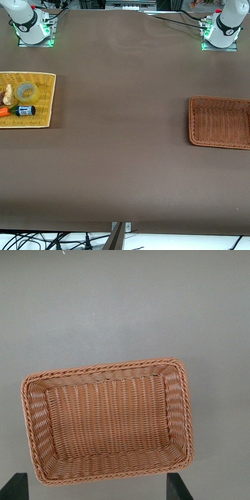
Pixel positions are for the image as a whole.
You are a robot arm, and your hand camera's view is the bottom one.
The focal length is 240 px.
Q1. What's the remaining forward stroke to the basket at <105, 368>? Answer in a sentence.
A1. Along the tool axis, the basket at <105, 368> sits beyond the tool tip by 325mm.

